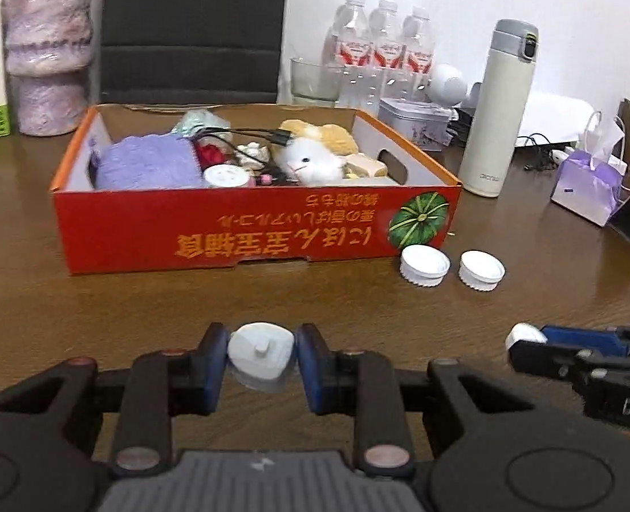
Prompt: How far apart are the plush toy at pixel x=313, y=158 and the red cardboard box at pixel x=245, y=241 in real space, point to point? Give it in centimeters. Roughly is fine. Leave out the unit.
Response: 14

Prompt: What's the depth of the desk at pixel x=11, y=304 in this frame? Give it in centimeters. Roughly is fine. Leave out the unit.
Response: 24

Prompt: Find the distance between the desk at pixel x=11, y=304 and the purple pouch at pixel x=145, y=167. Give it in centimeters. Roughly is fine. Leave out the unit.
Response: 17

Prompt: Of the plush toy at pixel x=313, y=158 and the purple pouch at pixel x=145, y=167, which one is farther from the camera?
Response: plush toy

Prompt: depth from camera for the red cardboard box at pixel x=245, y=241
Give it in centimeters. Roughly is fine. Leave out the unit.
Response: 31

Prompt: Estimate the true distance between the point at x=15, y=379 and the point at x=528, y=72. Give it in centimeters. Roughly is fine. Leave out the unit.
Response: 57

